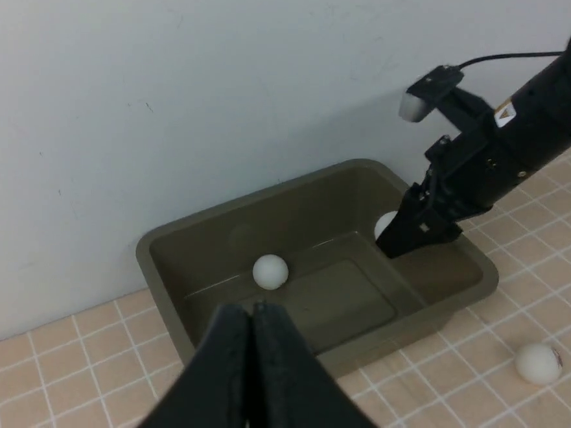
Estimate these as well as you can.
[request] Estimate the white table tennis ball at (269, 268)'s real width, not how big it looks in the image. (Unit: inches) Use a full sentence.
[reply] A grasp on the white table tennis ball at (269, 268) requires a jaw opening of about 1.6 inches.
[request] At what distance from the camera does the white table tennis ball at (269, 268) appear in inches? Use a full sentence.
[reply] The white table tennis ball at (269, 268) lies at roughly 25.5 inches from the camera.
